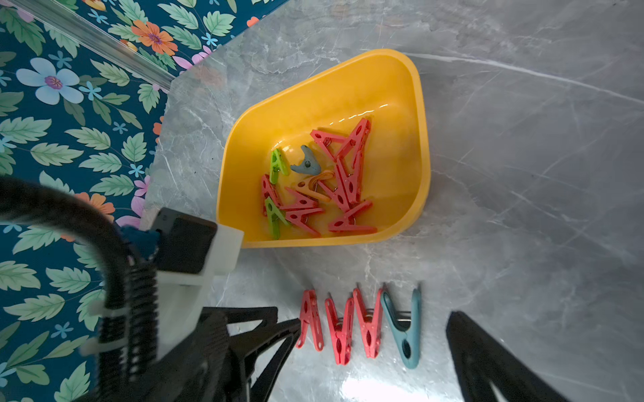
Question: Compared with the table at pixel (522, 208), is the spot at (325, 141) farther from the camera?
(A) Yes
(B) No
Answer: (A) Yes

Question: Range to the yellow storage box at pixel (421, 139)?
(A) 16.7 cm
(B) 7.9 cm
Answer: (A) 16.7 cm

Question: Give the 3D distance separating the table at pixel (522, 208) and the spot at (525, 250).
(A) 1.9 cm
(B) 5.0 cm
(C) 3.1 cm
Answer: (C) 3.1 cm

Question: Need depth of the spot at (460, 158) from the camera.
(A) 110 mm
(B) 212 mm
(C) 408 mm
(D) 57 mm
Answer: (B) 212 mm

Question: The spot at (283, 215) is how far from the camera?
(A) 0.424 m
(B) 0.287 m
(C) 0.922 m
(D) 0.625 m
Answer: (B) 0.287 m

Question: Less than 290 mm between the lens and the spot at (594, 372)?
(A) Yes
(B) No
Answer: (A) Yes

